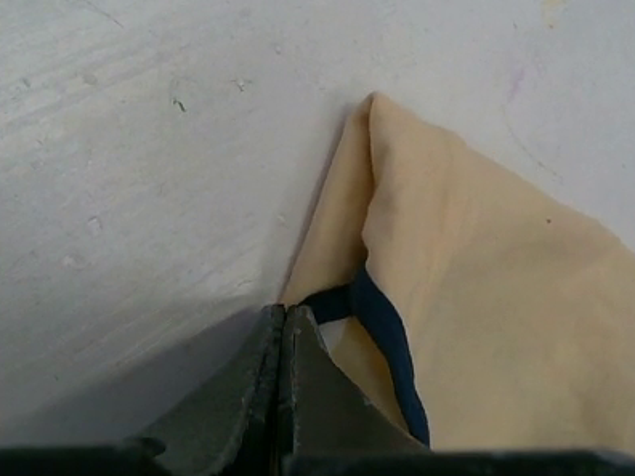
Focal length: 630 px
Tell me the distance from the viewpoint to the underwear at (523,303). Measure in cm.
Approx. 19.1 cm
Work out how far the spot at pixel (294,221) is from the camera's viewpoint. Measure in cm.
Approx. 15.6 cm
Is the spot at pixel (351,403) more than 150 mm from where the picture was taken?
Nope
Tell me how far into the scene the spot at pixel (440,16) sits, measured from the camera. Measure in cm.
Approx. 18.4 cm
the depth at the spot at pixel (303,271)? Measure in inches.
Approx. 6.1 in
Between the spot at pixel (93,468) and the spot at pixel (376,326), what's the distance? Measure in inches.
Approx. 5.1 in
